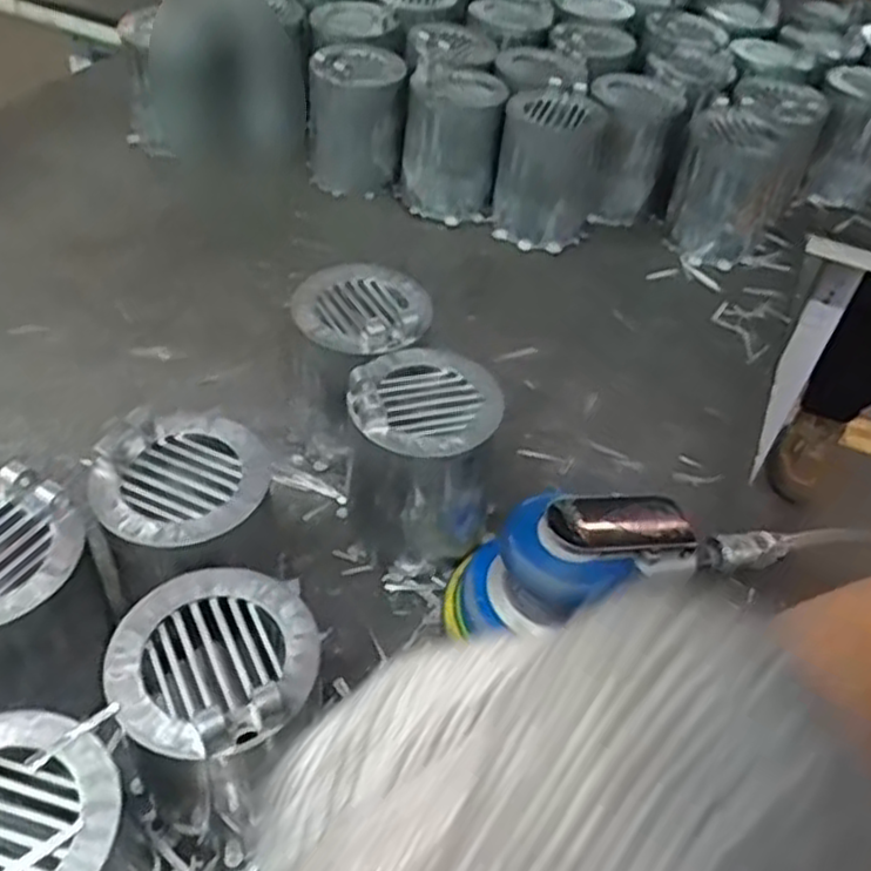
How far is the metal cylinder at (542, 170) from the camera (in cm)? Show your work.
Opposite edges: (560, 88), (536, 250)
Actual size ≈ 15.1 cm
Size in the image = sqrt((560 - 536)^2 + (250 - 88)^2) = 164 px
Focal length ≈ 860 px
Distance = focal length * actual size / size in the image = 860 * 15.1 / 164 = 79.2 cm
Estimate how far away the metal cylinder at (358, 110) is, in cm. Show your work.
Opposite edges: (357, 42), (357, 194)
Actual size ≈ 14.7 cm
Size in the image = 194 - 42 = 152 px
Distance = focal length * actual size / size in the image = 860 * 14.7 / 152 = 83.2 cm
